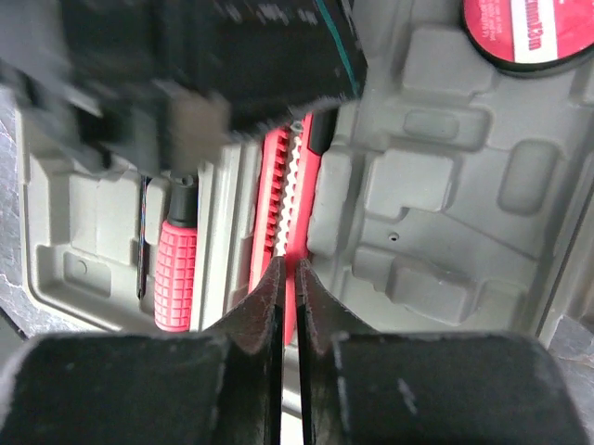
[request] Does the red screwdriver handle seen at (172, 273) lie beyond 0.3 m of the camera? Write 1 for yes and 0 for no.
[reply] 0
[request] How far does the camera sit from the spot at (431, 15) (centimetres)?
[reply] ~12.9 cm
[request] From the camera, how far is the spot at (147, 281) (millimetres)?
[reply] ~187 mm
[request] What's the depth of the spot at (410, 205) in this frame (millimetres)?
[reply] ~128 mm
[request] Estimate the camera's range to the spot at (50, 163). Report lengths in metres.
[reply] ~0.195 m
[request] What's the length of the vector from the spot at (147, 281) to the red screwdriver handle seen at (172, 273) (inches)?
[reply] ~1.2 in
